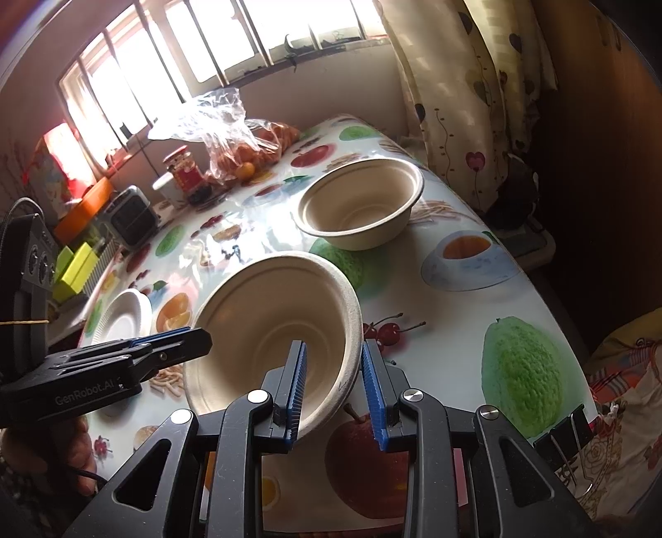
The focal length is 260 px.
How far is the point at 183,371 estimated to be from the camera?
0.491 ft

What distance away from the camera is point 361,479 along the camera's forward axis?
0.13 metres

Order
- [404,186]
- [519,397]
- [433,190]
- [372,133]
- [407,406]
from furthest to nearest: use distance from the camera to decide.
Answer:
[372,133]
[433,190]
[404,186]
[519,397]
[407,406]

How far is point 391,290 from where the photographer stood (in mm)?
212

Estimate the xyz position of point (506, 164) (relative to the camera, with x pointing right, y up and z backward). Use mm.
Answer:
(407, 271, -438)

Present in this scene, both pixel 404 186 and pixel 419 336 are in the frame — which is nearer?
pixel 419 336

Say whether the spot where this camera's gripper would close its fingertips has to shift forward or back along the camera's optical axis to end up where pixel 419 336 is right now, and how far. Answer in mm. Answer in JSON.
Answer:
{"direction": "forward", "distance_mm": 49}

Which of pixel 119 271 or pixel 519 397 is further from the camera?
pixel 119 271

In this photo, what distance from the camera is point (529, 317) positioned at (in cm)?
15.2

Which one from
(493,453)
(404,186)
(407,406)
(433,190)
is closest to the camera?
(493,453)

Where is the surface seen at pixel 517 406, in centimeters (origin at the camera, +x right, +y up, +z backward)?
(12.5, -8.3, -12.0)

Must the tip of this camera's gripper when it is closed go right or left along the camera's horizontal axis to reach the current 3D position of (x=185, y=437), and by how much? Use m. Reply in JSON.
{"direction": "left", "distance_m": 0.043}

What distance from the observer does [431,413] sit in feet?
0.22

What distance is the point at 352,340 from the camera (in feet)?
0.40

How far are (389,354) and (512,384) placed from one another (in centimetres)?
9.5

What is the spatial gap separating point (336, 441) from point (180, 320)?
23.7cm

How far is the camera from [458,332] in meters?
0.17

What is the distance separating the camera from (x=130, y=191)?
42.8 centimetres

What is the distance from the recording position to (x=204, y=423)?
6.7 cm

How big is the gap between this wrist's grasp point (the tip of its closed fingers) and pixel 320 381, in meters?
0.05

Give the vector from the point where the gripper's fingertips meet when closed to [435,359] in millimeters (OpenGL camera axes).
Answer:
(73, -18, -34)

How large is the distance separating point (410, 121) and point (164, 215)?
75.6 centimetres

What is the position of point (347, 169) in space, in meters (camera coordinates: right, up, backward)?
(0.020, 0.131, -0.277)

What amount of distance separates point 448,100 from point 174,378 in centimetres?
62.1

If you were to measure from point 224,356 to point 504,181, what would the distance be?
630 millimetres

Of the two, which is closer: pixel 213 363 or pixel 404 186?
pixel 213 363

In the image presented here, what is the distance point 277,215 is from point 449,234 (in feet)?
0.78
